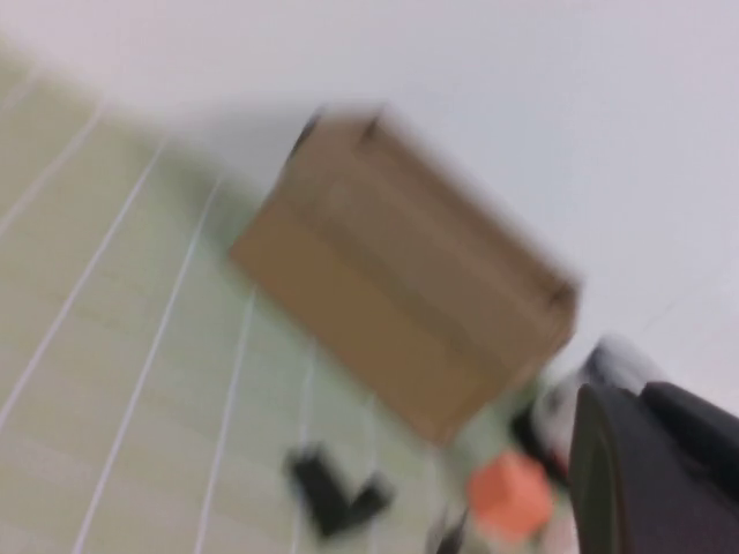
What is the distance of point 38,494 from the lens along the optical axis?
0.281 meters

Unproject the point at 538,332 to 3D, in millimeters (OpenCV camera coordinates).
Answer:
(102, 24, 413)

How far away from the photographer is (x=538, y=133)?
0.540 metres

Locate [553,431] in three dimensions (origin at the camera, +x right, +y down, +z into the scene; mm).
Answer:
(142, 105, 533)

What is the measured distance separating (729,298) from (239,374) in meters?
0.447

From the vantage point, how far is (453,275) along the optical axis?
1.374ft

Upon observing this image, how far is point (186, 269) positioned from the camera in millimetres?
444

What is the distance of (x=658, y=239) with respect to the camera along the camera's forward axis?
0.586 metres

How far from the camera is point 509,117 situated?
534 mm

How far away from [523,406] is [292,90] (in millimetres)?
322

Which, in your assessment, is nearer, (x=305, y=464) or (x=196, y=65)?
(x=305, y=464)

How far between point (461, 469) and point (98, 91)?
380 mm

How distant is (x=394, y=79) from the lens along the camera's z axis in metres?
0.522

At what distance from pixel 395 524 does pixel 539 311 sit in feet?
0.484

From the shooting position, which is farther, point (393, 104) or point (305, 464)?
point (393, 104)

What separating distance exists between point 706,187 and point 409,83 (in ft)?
0.821

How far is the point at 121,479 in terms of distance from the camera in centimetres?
30.9

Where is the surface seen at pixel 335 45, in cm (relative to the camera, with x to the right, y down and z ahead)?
(-2.2, -17.9, 51.0)

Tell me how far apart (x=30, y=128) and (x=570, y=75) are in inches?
14.67

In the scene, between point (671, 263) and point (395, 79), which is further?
point (671, 263)

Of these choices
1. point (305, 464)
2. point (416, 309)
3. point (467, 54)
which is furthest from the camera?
point (467, 54)

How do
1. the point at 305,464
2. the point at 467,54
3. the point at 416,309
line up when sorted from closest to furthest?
the point at 305,464 → the point at 416,309 → the point at 467,54

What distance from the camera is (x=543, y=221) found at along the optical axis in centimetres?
58.1
